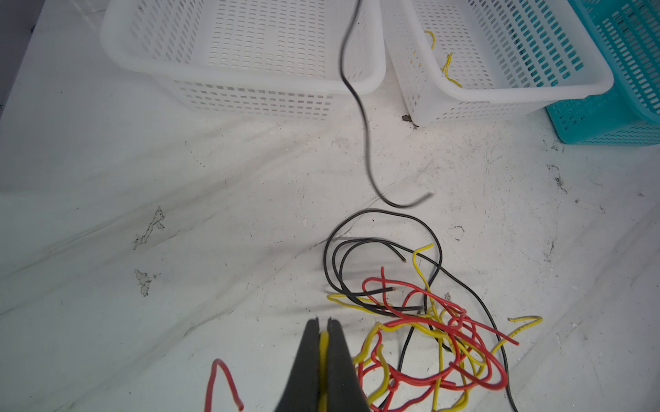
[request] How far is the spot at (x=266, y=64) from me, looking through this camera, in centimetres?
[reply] 34.3cm
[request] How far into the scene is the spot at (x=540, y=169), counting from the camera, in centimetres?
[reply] 36.9cm
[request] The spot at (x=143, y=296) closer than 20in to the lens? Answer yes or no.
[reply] yes
